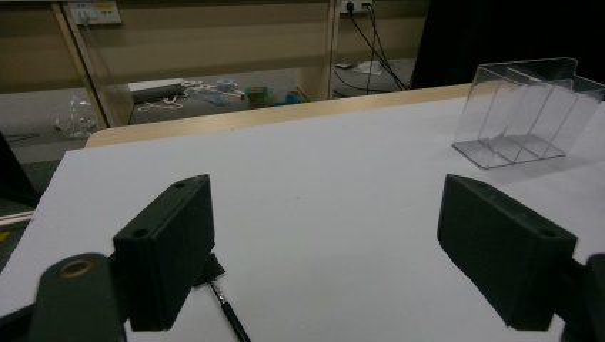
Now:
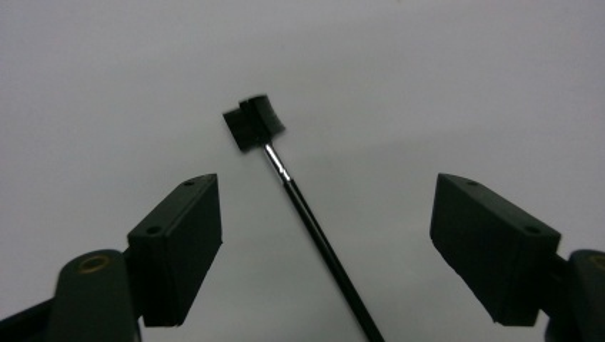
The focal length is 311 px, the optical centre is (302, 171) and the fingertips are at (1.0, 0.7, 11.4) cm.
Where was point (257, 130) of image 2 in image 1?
[206, 272]
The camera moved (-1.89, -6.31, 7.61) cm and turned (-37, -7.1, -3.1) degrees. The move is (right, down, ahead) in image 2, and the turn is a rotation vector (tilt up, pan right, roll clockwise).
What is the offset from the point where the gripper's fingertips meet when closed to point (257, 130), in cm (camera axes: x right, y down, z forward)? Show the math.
In image 1: (206, 272)
Lens distortion: small
Corrected for the turn = (206, 272) rotated by (37, 7.1, 3.1) degrees = (248, 59)
Disparity in y = 59 − 130 = -71 px
Pixels from centre = 59 − 171 = -112 px
Depth = (focal length × move down − pixels from centre × move ahead) / disparity = (311 × (-6.31) − (-112) × 7.61) / (-71) = (-1962.41 − (-852.32)) / (-71) = -1110.09 / (-71) = 15.6 cm
Right of the camera = (x − centre x) × depth / focal length = (257 − 302) × 15.6 / 311 = -2.3 cm
Down from the camera = (y − centre y) × depth / focal length = (130 − 171) × 15.6 / 311 = -2.1 cm
Offset = (right, down, depth) − fingertips = (-2.3, -2.1, 15.6) − (1.0, 0.7, 11.4) = (-3.3, -2.8, 4.2) cm
If I closed now, would that point be between the fingertips? no
